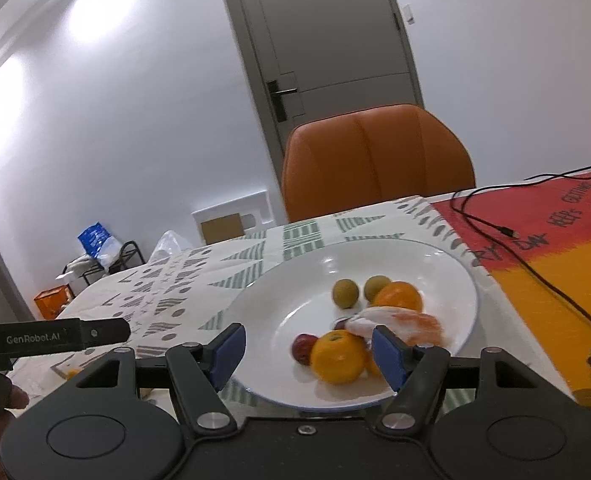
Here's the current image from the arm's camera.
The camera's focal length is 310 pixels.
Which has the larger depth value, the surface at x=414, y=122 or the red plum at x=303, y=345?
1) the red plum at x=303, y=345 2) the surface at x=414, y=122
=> 2
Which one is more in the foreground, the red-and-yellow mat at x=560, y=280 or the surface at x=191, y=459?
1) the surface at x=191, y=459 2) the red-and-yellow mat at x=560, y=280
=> 1
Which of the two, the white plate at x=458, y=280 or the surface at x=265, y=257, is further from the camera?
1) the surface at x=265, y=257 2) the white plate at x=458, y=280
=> 1
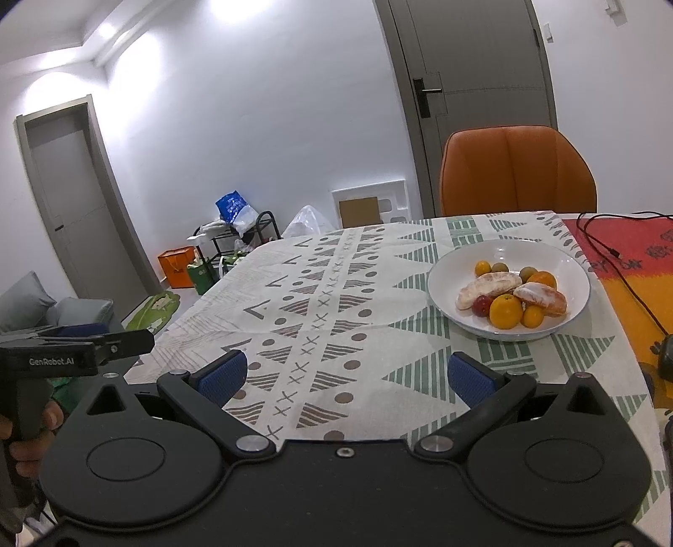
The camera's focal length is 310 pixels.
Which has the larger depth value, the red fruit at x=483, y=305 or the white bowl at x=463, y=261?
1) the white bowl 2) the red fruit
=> 1
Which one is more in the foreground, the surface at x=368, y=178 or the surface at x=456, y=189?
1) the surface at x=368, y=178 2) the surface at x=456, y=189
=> 2
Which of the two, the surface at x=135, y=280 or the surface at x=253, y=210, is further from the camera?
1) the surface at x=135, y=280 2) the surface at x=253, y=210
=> 1
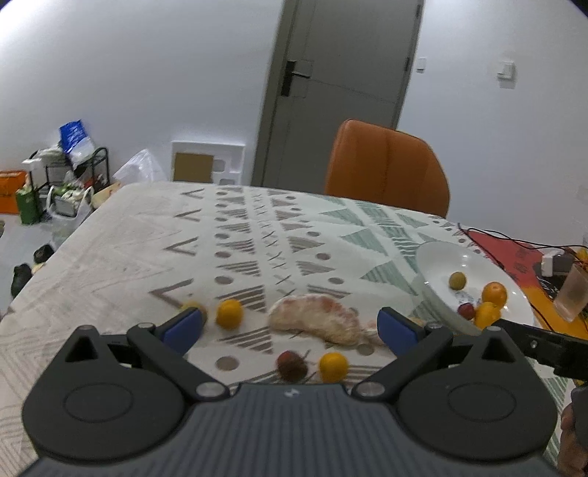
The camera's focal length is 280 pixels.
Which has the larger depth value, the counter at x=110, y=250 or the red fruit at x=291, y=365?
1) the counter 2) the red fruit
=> 1
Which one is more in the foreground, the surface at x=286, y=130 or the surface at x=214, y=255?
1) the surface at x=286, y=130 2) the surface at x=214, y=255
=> 2
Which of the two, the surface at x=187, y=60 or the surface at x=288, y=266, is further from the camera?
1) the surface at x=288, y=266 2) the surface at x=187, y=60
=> 2
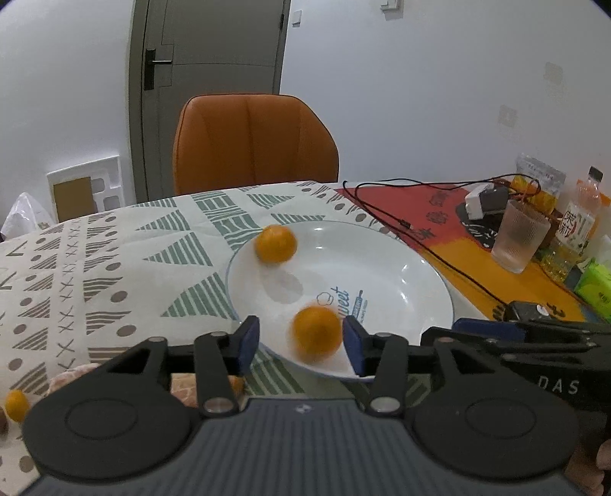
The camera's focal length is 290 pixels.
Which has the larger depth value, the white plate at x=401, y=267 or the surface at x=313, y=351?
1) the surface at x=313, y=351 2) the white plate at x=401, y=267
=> 2
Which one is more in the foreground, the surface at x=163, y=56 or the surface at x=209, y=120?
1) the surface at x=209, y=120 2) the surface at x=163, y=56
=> 1
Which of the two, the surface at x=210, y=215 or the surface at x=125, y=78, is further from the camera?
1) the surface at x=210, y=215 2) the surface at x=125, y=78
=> 2
